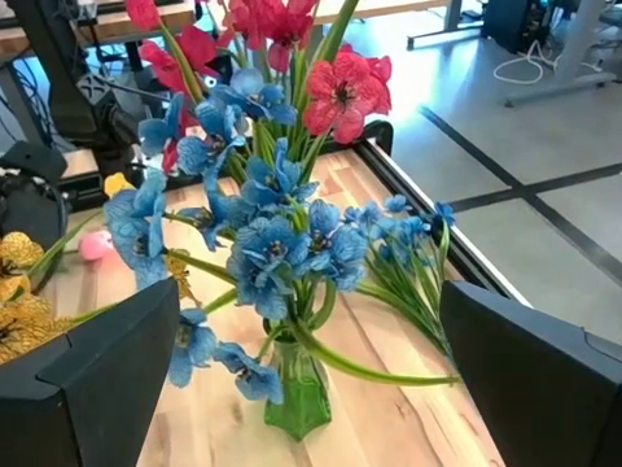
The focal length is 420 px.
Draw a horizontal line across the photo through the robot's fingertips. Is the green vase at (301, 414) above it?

No.

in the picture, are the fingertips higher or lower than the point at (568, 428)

Higher.

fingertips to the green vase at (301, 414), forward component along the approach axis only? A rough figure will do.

17 centimetres.

